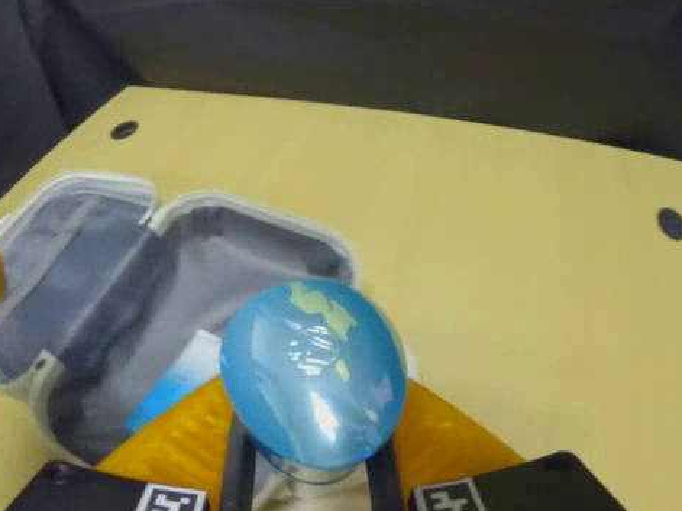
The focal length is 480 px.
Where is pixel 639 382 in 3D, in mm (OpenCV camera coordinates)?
(280, 143, 367)

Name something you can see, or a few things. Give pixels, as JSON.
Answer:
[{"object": "bottle", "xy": [313, 374]}, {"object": "suitcase", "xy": [103, 275]}]

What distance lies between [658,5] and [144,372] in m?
0.733

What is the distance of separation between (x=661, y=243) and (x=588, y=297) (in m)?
0.138

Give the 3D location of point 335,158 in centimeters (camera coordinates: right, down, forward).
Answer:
(-0.6, -14.6, 61.6)

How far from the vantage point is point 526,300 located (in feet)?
1.458

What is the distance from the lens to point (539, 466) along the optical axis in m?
0.084

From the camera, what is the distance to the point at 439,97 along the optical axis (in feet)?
2.161

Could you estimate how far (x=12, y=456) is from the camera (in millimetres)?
339

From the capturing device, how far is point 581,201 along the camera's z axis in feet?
1.705

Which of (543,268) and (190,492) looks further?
(543,268)

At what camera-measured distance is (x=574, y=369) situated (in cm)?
38.8

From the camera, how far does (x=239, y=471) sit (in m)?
0.095

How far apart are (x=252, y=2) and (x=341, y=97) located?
0.722ft

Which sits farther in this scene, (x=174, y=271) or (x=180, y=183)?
(x=180, y=183)

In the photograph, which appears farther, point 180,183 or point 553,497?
point 180,183

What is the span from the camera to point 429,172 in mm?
579

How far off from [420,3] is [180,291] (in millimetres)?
498
